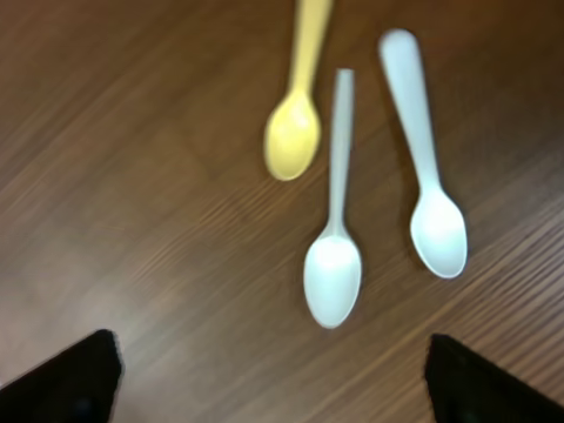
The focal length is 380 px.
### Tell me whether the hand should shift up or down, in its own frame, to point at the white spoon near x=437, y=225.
down

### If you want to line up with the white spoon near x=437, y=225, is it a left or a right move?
right

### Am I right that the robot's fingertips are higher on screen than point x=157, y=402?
yes

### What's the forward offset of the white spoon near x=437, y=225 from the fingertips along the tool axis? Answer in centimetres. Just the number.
14.8

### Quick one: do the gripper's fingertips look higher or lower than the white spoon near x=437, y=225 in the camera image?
lower

